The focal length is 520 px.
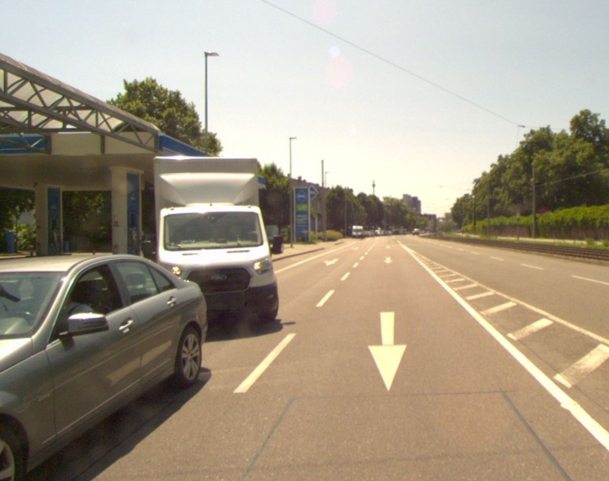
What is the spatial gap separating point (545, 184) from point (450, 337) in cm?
6630

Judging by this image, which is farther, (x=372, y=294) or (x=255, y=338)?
(x=372, y=294)

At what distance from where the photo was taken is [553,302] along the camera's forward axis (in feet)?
34.8

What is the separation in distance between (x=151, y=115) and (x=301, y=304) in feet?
143

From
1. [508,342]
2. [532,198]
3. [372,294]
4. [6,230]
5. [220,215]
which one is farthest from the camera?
[532,198]

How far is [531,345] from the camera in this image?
688 cm

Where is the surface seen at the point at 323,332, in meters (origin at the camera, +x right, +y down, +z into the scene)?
(0.41, 1.55, 8.80)

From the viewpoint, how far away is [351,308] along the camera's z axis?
447 inches

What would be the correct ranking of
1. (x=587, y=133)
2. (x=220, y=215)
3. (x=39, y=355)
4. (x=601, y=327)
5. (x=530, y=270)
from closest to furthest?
1. (x=39, y=355)
2. (x=601, y=327)
3. (x=220, y=215)
4. (x=530, y=270)
5. (x=587, y=133)

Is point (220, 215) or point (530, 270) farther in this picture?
point (530, 270)

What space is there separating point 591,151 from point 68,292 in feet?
224

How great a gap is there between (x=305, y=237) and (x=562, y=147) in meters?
35.8

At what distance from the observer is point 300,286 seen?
54.5ft

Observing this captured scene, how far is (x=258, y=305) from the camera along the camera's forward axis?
8.51m

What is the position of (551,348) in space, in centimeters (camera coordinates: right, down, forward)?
(340, 148, 666)

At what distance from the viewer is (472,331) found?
7999mm

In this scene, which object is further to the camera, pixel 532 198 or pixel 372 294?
pixel 532 198

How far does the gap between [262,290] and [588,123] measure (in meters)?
74.3

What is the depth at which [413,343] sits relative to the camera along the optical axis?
7.50m

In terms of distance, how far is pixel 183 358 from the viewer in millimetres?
5530

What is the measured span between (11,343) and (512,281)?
45.2 ft

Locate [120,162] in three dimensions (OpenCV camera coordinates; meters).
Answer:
(-7.83, -3.43, 24.48)

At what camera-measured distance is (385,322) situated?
9355mm
